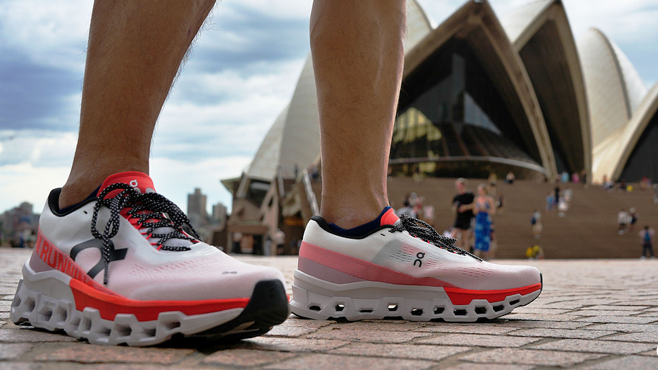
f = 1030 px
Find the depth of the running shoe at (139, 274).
From the viewpoint of this photo, the running shoe at (139, 274) is 1.04 metres away.

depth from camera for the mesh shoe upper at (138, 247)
The distance from the camera to the mesh shoe upper at (138, 247) is 1.08 metres.

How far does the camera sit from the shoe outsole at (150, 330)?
Measured from the camera, the shoe outsole at (150, 330) is 1.01 metres away.

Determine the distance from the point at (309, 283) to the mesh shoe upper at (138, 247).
Between the point at (309, 283) and the mesh shoe upper at (138, 247), the distance is 0.36 metres.

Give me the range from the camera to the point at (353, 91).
From where the picture was taken, the point at (353, 91) is about 1.46 metres away.

